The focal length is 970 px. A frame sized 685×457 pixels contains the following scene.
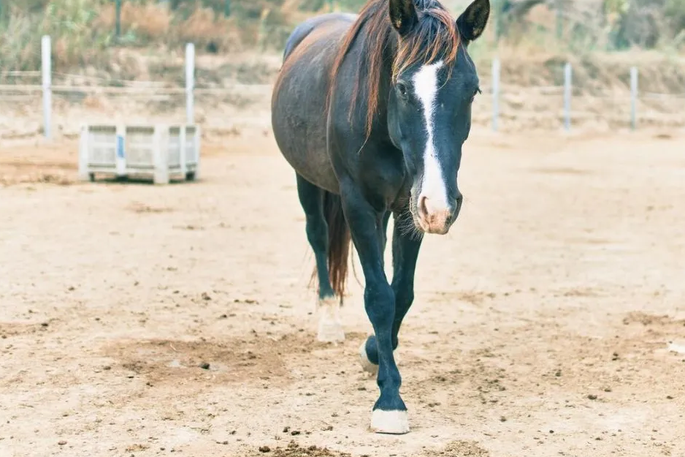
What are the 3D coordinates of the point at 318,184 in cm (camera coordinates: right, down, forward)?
(-13, -24, 521)

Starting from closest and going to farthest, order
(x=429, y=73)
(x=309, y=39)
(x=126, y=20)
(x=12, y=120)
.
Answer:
(x=429, y=73), (x=309, y=39), (x=12, y=120), (x=126, y=20)

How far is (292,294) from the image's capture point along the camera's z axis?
673cm

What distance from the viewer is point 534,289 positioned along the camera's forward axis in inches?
270

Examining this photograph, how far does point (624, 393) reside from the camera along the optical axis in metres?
4.49

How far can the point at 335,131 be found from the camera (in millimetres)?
4489

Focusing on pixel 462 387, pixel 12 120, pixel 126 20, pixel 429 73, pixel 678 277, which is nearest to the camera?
pixel 429 73

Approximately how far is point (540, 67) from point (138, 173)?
797 inches

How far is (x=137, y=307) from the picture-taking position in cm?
617

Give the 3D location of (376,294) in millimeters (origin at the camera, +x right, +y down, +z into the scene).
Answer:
(151, 292, 4307)

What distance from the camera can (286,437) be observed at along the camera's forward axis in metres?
3.89

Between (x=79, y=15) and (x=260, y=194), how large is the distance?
12.4m

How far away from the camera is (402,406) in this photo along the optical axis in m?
4.02

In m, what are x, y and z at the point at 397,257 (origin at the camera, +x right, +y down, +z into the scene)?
(0.26, 0.14, 4.61)

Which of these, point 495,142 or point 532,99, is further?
point 532,99

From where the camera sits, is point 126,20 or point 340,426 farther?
point 126,20

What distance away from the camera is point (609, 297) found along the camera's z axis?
6579 millimetres

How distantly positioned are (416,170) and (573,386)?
60.5 inches

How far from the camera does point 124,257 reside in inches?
311

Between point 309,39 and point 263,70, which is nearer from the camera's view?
point 309,39

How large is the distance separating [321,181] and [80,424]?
178 cm

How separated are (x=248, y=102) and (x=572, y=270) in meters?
16.5

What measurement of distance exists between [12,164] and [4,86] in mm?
4684
